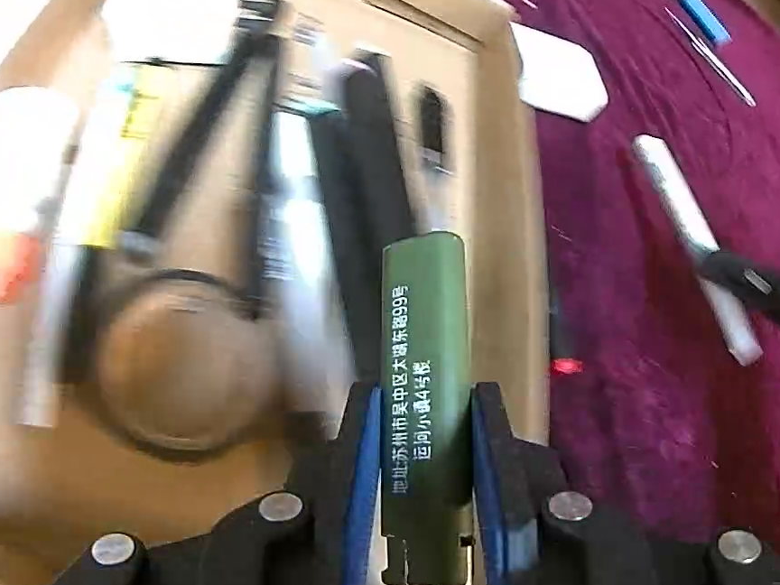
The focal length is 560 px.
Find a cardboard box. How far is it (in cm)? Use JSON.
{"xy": [506, 224], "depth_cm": 22.9}
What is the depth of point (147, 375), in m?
0.151
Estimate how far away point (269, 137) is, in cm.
20.4
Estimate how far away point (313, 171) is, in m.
0.203
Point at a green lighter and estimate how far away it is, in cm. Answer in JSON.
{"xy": [426, 359], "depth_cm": 11.7}
